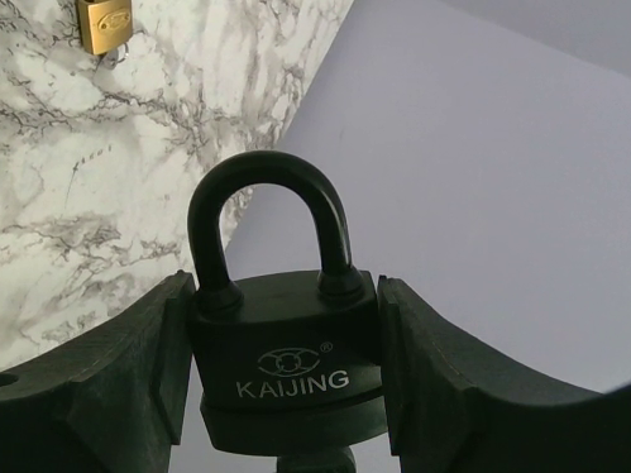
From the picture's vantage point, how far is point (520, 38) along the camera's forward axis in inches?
29.54

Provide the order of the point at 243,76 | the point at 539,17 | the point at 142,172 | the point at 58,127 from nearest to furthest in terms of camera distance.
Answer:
the point at 58,127 < the point at 142,172 < the point at 243,76 < the point at 539,17

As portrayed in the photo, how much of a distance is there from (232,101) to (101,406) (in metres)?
0.482

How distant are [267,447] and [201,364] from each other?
0.032m

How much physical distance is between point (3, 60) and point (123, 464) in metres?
0.244

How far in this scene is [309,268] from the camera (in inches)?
29.22

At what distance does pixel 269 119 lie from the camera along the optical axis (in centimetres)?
65.3

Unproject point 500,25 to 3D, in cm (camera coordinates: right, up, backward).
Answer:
(28.4, 32.5, -75.5)

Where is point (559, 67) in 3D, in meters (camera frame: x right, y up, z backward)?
(0.367, 0.254, -0.738)

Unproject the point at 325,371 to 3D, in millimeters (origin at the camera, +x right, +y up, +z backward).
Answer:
(3, -37, -137)

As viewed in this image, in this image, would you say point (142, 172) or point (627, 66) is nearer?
point (142, 172)

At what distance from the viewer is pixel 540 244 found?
27.94 inches

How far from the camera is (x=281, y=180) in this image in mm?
126

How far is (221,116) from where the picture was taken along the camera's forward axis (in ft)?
1.703

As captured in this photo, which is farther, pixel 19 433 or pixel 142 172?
pixel 142 172

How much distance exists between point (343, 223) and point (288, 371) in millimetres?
43

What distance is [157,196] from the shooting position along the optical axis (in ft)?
1.534

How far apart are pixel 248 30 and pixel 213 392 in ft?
1.394

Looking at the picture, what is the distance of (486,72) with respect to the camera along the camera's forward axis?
75.0 cm

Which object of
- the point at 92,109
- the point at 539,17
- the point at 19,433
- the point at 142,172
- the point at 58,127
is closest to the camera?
the point at 19,433

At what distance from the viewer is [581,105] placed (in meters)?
0.728

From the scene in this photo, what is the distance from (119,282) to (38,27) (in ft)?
0.891
